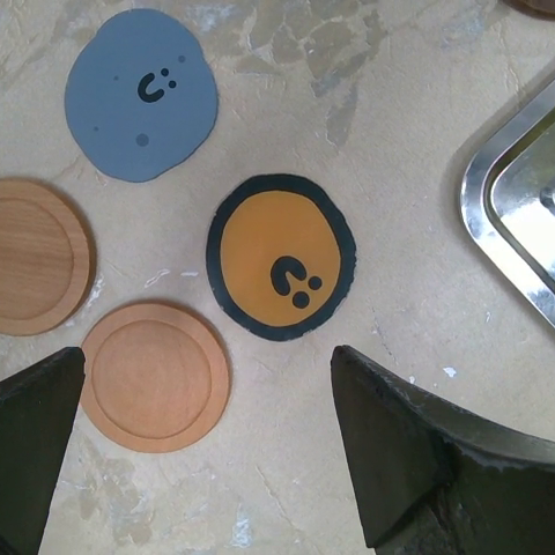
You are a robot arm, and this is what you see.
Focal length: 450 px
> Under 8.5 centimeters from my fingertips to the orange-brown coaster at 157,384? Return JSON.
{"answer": false}
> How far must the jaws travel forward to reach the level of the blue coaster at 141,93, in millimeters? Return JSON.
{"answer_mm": 159}
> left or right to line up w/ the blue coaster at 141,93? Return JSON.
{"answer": "left"}
